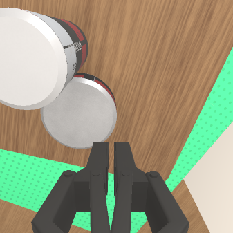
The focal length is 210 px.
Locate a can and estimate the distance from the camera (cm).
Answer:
(81, 112), 22.9 cm

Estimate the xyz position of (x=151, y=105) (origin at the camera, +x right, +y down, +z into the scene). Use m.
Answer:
(0.044, -0.012, 0.265)

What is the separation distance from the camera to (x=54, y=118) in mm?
230

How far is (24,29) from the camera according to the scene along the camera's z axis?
107 millimetres

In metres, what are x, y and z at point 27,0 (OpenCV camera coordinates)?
(-0.090, -0.115, 0.221)

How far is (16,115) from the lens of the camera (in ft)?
0.868

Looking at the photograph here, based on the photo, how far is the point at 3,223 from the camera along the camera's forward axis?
4.607 ft

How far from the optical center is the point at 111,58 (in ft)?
0.799

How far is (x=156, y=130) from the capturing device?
27.8 centimetres

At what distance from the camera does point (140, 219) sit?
1.112ft

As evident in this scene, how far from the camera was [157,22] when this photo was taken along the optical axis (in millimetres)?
232
